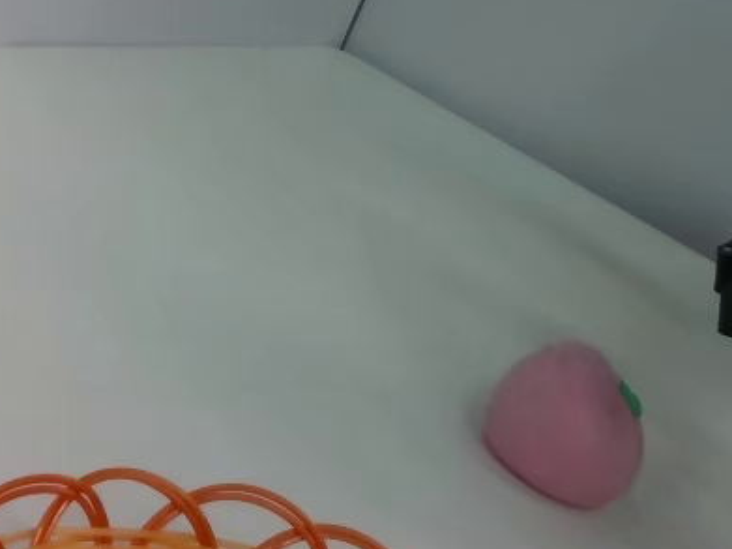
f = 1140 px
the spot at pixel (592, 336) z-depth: 0.608 m
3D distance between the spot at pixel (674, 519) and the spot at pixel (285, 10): 0.509 m
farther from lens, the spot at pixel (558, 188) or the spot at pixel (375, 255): the spot at pixel (558, 188)
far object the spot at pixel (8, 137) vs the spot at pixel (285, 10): the spot at pixel (285, 10)
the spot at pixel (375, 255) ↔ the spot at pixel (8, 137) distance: 0.186 m
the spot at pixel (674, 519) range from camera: 0.468 m
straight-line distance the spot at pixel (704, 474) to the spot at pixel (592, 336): 0.111 m
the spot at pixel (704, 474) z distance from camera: 0.518 m
